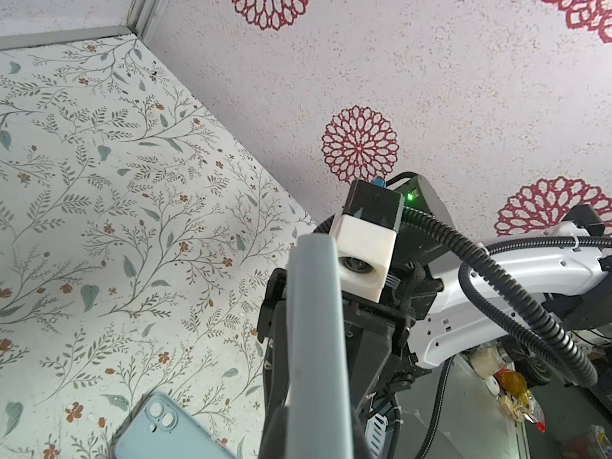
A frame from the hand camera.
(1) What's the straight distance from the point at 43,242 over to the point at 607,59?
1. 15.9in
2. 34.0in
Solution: 2
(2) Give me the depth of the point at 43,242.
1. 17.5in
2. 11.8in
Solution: 1
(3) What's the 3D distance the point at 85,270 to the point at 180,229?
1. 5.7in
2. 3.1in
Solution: 1
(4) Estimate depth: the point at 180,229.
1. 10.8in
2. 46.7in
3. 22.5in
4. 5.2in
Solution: 3
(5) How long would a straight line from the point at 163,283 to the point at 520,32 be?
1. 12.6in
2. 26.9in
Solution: 2
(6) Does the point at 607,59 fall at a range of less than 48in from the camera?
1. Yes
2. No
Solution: 1
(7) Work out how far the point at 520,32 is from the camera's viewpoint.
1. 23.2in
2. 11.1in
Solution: 1
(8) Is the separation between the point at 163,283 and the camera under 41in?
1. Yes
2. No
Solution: 1
